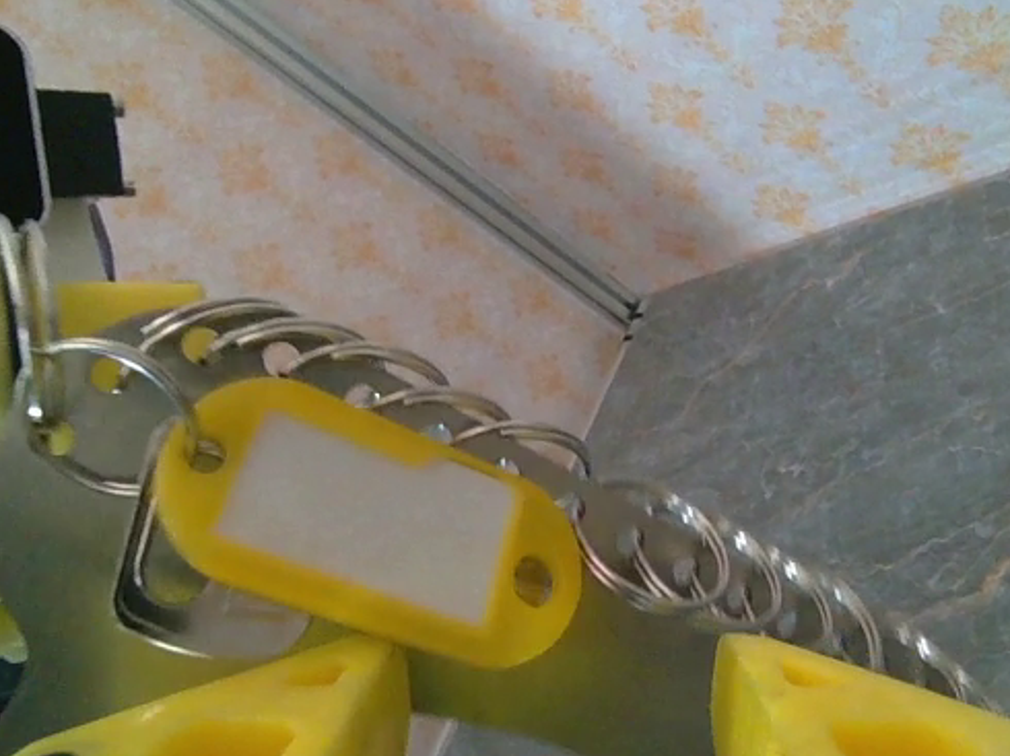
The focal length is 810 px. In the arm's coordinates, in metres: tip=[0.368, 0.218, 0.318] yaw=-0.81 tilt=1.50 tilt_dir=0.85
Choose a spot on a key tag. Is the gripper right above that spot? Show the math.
Key tag: at (363, 526)
Where the gripper would land: (563, 671)
Offset right in the image ≈ 0.004 m
Offset up in the image ≈ 0.000 m
Image right, in the arm's axes = (cos(yaw), sin(yaw)) = (cos(-0.81), sin(-0.81)) = (0.689, -0.724)
Image up, in the arm's axes = (-sin(yaw), cos(yaw)) = (0.724, 0.689)
Move = offset right × image right + offset up × image up = 0.004 × (0.689, -0.724) + 0.000 × (0.724, 0.689) = (0.003, -0.003) m
Goal = tip + move = (0.368, 0.218) + (0.003, -0.003) = (0.371, 0.215) m
Distance to move = √(0.003² + (-0.003)²) = 0.004 m
Lined up (within 0.02 m)? 0.004 < 0.02, so yes
